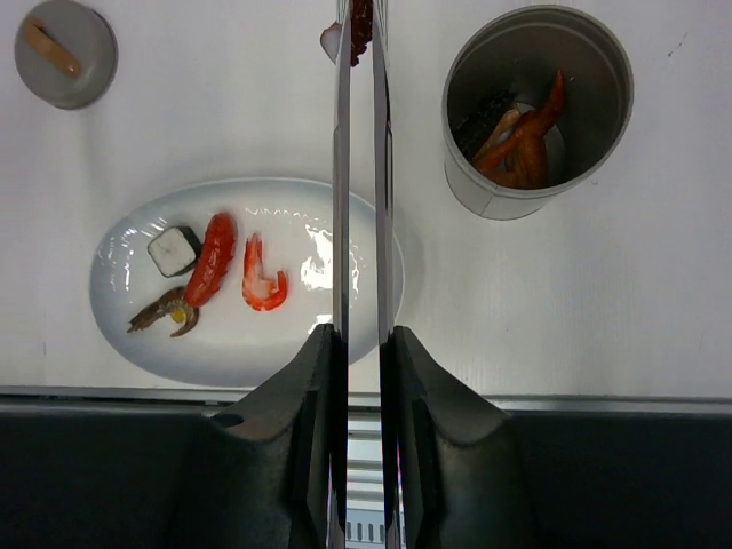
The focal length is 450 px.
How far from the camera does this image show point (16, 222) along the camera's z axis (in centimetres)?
49.5

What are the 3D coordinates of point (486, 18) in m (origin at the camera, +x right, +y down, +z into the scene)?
(0.105, -0.235, 0.400)

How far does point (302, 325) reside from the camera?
433 millimetres

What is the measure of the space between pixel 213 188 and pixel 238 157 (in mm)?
46

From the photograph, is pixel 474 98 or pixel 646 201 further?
pixel 646 201

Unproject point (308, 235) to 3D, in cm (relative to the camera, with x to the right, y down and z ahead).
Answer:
(-5.9, -4.2, 42.8)

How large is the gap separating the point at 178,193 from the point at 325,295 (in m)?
0.171

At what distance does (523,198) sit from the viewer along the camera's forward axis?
26.3 cm

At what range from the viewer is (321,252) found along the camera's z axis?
427mm

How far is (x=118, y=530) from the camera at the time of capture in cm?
3.0

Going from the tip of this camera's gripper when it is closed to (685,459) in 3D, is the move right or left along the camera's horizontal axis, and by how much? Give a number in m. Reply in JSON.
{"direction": "right", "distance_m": 0.025}

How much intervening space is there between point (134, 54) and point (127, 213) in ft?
0.545

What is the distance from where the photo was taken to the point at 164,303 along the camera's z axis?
0.447 meters

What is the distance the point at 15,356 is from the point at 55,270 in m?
0.112

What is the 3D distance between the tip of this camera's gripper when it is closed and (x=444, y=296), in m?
0.274

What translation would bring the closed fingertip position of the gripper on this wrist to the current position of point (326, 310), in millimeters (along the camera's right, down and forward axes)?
(-40, 10, 279)

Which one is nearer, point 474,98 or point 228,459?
point 228,459

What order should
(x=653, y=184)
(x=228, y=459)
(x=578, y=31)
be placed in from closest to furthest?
(x=228, y=459) < (x=578, y=31) < (x=653, y=184)

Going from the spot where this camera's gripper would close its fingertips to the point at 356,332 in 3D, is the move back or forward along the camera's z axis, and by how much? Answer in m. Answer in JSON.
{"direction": "forward", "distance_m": 0.266}

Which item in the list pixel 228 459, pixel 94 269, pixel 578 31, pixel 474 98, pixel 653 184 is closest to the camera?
pixel 228 459

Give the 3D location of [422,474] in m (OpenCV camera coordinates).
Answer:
(0.009, 0.033, 0.076)

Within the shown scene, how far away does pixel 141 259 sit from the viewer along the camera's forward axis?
45.2cm

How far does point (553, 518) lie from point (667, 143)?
0.440m

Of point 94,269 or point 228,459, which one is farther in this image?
point 94,269

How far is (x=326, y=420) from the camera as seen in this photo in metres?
0.109

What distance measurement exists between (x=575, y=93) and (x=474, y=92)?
0.238 feet

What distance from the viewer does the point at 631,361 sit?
0.388m
